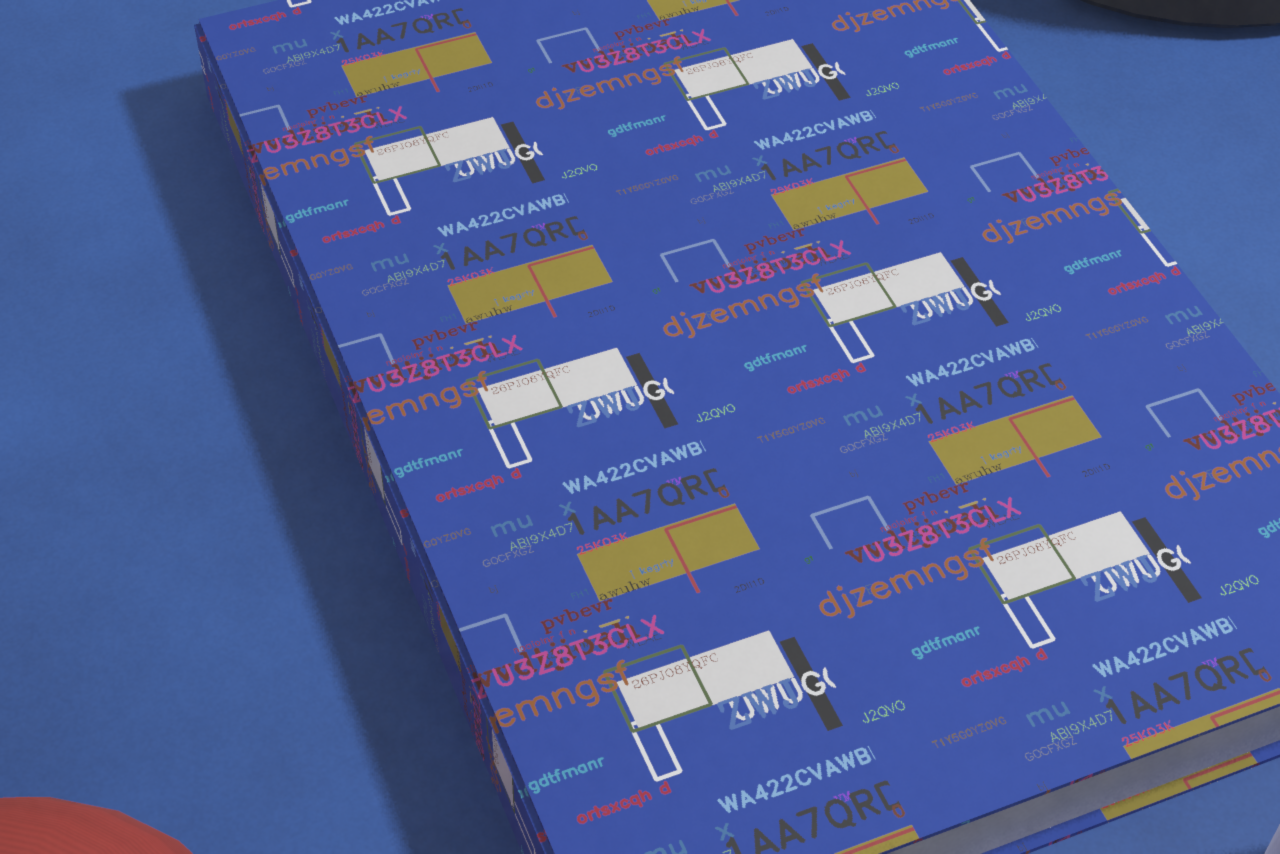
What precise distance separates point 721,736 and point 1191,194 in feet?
0.50

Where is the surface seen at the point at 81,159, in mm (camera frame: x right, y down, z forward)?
(-99, -47, 370)

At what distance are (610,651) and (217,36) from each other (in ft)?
0.48

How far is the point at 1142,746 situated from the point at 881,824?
0.123 ft

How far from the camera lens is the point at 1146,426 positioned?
31.3cm

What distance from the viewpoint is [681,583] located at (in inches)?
11.53

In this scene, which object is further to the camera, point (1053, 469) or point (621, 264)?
point (621, 264)

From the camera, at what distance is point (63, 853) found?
22.0cm

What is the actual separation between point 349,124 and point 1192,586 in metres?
0.16

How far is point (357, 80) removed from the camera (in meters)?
0.36

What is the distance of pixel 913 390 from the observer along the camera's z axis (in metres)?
0.32

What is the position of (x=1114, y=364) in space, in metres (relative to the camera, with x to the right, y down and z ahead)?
(0.073, -0.010, 0.320)

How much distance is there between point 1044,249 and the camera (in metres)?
0.34

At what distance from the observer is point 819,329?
324mm

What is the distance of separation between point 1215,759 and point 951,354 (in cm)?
7.2

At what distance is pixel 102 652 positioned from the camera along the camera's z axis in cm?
30.5

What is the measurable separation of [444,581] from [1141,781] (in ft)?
0.33

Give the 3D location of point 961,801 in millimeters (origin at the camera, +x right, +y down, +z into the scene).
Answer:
(42, 49, 272)

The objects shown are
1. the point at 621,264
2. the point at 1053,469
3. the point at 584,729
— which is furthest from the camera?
the point at 621,264

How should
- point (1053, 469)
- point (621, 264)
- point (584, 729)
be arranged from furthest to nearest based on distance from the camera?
1. point (621, 264)
2. point (1053, 469)
3. point (584, 729)

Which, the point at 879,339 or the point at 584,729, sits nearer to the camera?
the point at 584,729

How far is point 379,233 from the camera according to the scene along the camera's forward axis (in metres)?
0.34

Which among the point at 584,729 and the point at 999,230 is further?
the point at 999,230
